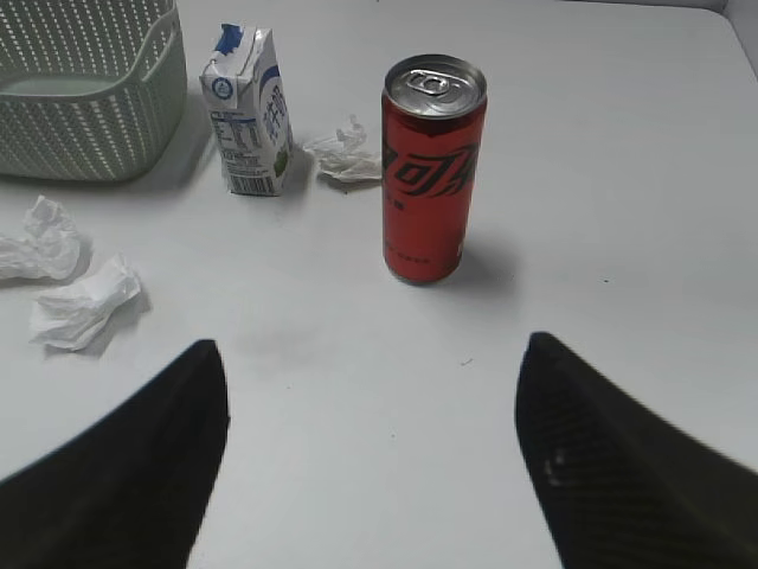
Q1. The cola: left or right of the hand?
A1. Right!

Q2. Distance the end effector must still advance to draw level with the cola?
A2. 0.210 metres or so.

